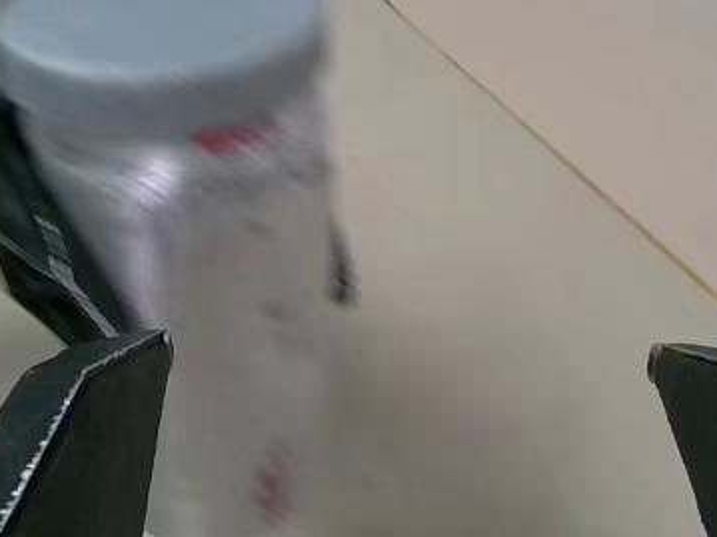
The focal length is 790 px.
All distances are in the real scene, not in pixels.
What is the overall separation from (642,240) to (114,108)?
328 millimetres

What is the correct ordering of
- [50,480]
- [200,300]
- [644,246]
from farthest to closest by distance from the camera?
[644,246] > [200,300] > [50,480]

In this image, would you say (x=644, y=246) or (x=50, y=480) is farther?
(x=644, y=246)

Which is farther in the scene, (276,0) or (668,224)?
(668,224)

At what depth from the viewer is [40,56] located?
4.45 inches

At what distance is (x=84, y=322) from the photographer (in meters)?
0.135

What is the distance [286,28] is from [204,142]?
0.074ft

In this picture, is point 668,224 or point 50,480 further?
point 668,224

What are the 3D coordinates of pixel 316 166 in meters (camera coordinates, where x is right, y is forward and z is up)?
(-0.007, 0.130, 0.017)

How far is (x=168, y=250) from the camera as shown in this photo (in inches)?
4.69

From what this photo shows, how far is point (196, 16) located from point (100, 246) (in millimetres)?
39

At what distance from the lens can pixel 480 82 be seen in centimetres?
52.4

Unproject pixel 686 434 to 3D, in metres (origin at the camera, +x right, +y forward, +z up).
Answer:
(0.040, 0.096, -0.020)

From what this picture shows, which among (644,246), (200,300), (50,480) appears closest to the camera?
(50,480)

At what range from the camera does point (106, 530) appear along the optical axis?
78 mm

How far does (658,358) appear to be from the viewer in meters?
0.104

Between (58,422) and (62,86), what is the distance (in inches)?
2.33

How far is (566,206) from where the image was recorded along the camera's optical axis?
41.2 centimetres

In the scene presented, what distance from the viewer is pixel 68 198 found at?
0.126 m

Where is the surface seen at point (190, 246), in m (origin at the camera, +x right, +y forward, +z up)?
(-0.025, 0.120, 0.003)

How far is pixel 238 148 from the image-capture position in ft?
0.388

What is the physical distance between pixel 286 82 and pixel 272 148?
0.034ft

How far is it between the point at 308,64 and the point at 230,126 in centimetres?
1.7
